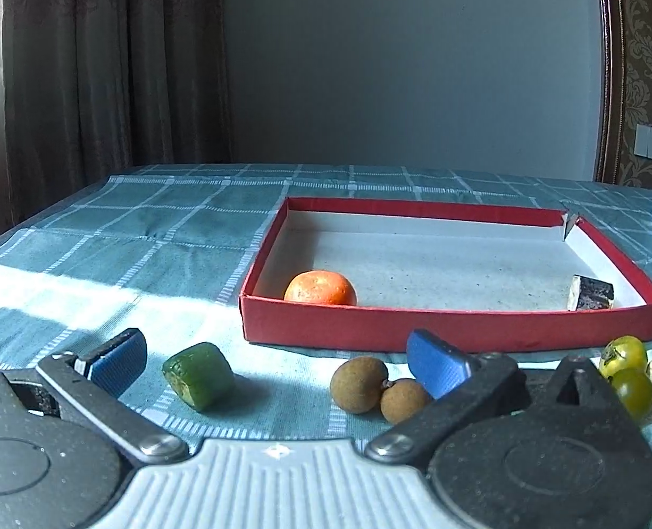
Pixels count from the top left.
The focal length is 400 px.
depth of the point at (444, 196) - 52.3 centimeters.
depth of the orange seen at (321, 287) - 23.7 centimeters.
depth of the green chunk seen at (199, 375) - 17.8 centimeters.
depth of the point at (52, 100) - 67.9 centimeters.
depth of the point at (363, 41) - 109.9 centimeters.
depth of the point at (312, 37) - 113.3 centimeters.
